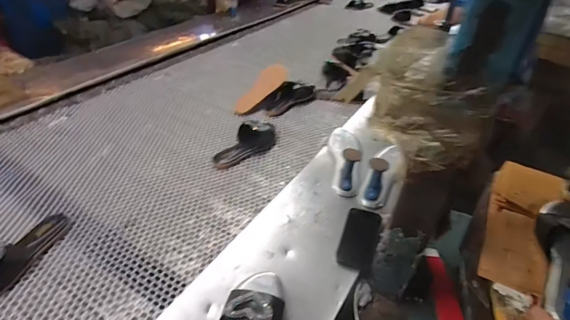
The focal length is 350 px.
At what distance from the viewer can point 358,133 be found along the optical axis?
103.4 cm

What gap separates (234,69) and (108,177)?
26.66 inches

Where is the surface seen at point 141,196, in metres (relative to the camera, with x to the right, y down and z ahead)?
(-0.345, 0.087, 0.834)

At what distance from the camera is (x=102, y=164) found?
95.3 centimetres

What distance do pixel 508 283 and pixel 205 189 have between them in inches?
25.25

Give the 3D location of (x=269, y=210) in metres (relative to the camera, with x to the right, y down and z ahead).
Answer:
(-0.035, 0.112, 0.770)

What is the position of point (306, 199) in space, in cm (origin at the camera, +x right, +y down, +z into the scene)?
(4.9, 9.2, 80.8)

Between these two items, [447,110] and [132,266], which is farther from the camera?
[132,266]

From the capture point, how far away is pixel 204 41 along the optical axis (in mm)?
1620

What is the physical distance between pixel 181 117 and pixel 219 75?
0.311m

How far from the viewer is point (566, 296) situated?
44.2 centimetres

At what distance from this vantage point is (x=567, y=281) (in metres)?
0.456

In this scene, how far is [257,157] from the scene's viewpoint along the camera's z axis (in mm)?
966

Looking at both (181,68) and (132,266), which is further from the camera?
(181,68)

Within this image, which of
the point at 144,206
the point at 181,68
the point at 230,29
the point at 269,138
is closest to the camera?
the point at 144,206

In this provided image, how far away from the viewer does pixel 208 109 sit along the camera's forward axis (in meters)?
1.155

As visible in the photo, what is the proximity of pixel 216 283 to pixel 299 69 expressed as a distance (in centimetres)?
105.8

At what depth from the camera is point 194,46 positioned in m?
1.570

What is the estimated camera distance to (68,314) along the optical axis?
0.601 meters

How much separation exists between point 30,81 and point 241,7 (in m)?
1.249

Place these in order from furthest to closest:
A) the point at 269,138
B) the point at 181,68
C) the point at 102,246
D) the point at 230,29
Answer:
the point at 230,29, the point at 181,68, the point at 269,138, the point at 102,246

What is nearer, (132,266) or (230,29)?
(132,266)

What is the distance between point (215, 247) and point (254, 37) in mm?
1192
